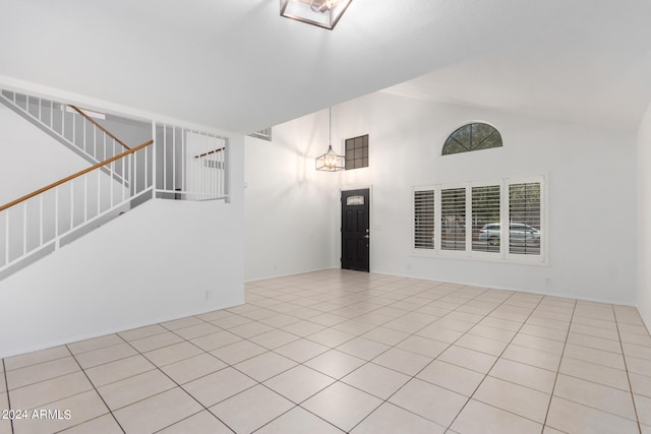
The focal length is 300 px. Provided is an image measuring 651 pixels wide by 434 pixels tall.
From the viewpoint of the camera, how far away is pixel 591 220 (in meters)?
4.93

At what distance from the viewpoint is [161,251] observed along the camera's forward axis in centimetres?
393

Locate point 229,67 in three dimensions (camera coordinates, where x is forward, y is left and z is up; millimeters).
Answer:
(2717, 861, 1339)

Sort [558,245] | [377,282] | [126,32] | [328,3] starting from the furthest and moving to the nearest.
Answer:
1. [377,282]
2. [558,245]
3. [126,32]
4. [328,3]

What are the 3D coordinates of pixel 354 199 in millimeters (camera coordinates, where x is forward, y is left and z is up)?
(8156, -779, 465)

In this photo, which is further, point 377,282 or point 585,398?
point 377,282

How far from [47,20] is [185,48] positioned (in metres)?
0.87

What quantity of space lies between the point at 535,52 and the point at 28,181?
6000mm

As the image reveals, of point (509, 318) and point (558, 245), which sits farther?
point (558, 245)

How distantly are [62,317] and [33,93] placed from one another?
2.32 m

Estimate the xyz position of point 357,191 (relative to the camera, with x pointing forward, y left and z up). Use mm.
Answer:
(8078, -853, 677)

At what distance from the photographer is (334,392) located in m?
2.32

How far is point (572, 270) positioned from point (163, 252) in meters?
6.38

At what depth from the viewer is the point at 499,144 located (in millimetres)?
5879

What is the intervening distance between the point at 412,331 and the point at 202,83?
3578 mm

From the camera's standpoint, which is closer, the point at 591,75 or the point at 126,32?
the point at 126,32

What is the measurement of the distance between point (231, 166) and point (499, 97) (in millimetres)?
4147

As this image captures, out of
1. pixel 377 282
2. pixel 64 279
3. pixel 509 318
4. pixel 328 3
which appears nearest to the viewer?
pixel 328 3

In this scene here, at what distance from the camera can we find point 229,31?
2.19 metres

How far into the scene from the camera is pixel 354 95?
3.34 meters

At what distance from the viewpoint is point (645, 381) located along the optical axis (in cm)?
249

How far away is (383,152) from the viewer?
7574 millimetres

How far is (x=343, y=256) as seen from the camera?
27.8 feet
